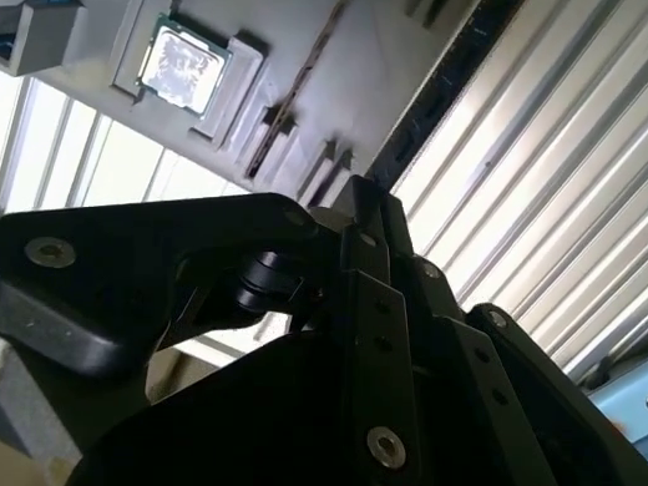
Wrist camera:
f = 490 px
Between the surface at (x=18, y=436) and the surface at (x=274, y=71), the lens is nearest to the surface at (x=18, y=436).
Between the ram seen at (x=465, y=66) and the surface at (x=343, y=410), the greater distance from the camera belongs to the ram seen at (x=465, y=66).
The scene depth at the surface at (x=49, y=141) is 28 cm.
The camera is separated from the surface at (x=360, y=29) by 23 cm.
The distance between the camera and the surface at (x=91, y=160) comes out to 28 cm.
